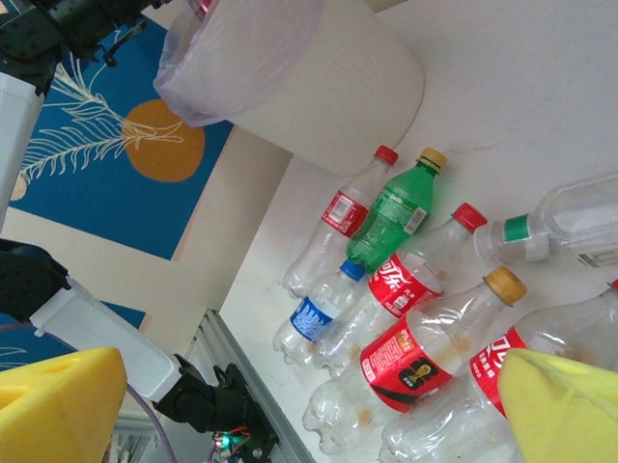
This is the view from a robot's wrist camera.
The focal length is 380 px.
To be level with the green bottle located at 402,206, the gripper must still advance 32.4 cm.
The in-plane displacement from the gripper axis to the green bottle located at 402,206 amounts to 10.2 cm to the right and 9.4 cm down.
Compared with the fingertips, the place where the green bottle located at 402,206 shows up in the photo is higher.
